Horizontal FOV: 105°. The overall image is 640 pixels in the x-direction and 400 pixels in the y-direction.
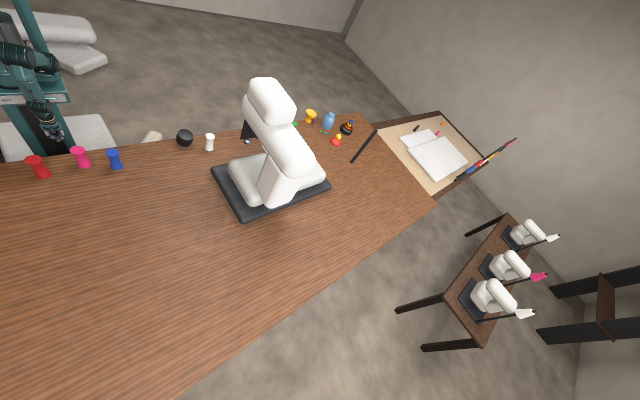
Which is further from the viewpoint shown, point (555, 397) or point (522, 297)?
point (522, 297)

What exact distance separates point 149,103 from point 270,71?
6.830 ft

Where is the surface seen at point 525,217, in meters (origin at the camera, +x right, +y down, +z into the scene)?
(3.915, 0.333, 4.685)

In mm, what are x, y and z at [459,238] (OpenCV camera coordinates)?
(2221, 613, 3915)

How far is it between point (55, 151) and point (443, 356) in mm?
3906

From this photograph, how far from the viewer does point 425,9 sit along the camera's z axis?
4.82 m

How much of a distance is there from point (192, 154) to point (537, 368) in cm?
466.5

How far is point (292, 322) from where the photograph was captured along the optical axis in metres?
2.22

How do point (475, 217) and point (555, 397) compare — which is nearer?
point (555, 397)

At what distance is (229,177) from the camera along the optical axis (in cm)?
177.7

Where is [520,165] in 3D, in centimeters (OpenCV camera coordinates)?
(366.6, -63.1, 449.5)

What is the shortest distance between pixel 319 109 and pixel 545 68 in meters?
3.63

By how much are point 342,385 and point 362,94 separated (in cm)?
494.7

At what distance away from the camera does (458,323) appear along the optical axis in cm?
299.9

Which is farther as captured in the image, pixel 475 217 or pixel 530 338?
pixel 475 217

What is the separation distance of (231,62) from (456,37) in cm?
411.0

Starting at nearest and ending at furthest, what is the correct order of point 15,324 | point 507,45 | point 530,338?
point 15,324, point 530,338, point 507,45

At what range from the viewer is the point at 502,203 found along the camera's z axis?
4.89m

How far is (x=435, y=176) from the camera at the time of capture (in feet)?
9.88

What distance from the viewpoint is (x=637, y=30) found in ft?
10.44

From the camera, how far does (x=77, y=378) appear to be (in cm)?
102.3

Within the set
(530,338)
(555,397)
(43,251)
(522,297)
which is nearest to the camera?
(43,251)

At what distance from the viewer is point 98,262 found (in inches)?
49.36
